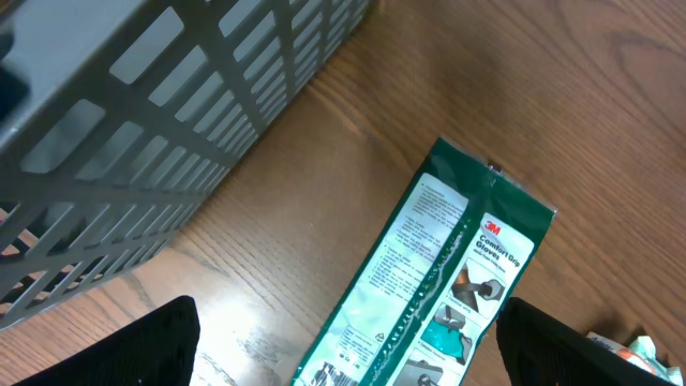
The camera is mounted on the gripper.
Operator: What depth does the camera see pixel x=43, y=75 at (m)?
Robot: roughly 0.084m
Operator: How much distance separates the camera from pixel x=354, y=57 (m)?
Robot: roughly 0.354m
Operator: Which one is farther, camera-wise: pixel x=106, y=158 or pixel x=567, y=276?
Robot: pixel x=567, y=276
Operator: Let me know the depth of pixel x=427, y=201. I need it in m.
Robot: roughly 0.339m
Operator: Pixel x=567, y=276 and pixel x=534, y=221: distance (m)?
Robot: roughly 0.064m
